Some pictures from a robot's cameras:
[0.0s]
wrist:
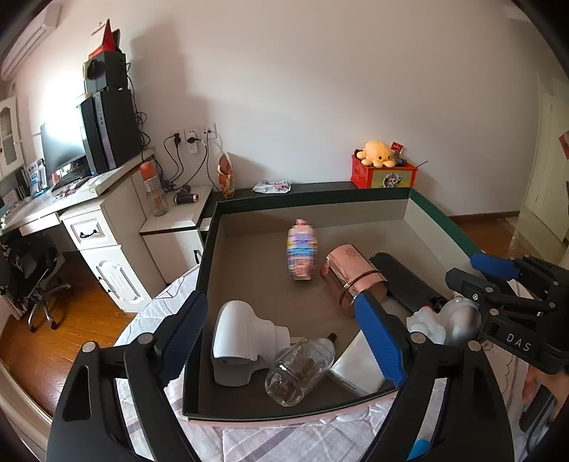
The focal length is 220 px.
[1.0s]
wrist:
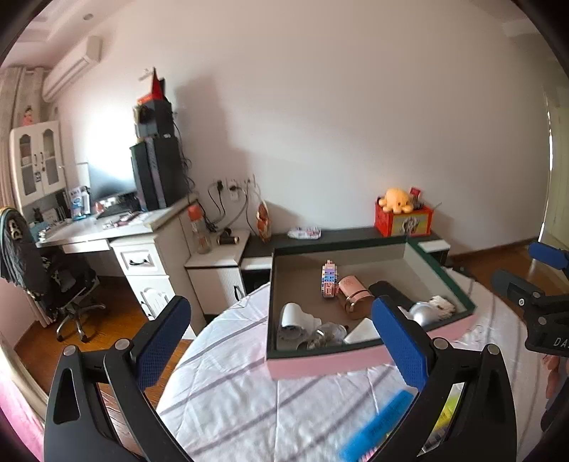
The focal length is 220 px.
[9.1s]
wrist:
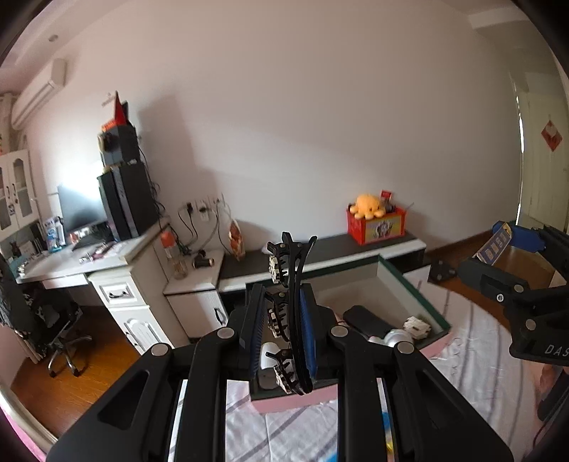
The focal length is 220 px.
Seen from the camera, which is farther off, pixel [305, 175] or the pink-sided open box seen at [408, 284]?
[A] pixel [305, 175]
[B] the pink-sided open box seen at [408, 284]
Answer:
[A]
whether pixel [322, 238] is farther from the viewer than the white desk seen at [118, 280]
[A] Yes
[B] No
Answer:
[A]
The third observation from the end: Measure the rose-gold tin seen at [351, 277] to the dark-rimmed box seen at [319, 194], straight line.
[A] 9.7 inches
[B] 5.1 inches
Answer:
[B]
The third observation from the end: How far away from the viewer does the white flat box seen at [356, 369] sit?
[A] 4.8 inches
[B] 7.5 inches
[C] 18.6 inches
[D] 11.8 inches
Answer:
[A]
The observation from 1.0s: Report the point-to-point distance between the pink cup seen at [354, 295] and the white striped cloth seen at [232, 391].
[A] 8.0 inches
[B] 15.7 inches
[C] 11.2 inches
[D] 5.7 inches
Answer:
[A]
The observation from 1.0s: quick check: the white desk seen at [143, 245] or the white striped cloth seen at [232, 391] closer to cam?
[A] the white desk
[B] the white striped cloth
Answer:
[B]
